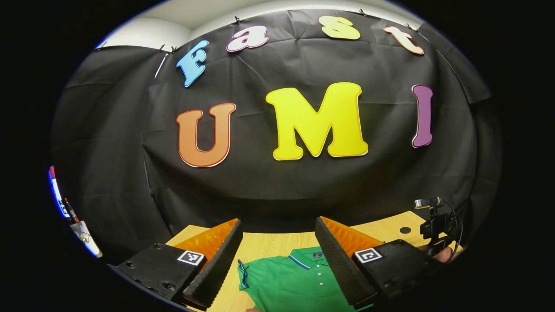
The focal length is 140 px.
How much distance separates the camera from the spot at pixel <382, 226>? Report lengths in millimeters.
Estimated at 374 mm.
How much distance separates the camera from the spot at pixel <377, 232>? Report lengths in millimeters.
Estimated at 345 mm.
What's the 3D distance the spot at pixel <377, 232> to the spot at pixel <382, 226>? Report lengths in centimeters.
Just about 6.3 cm.
